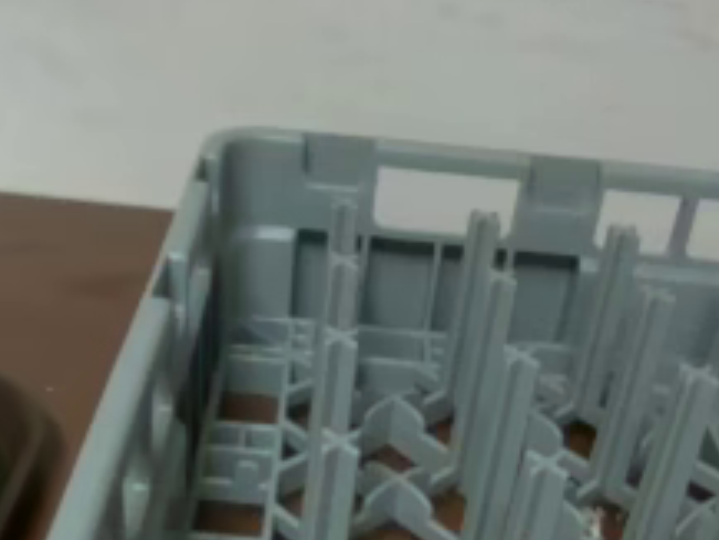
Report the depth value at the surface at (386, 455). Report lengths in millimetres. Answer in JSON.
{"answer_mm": 415}
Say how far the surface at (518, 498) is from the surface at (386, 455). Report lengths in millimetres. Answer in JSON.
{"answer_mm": 127}
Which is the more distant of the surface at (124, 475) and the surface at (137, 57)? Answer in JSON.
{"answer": "surface at (137, 57)"}
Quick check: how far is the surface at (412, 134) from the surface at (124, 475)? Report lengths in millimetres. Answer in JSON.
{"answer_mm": 370}
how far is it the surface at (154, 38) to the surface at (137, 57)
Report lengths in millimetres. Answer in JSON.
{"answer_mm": 14}
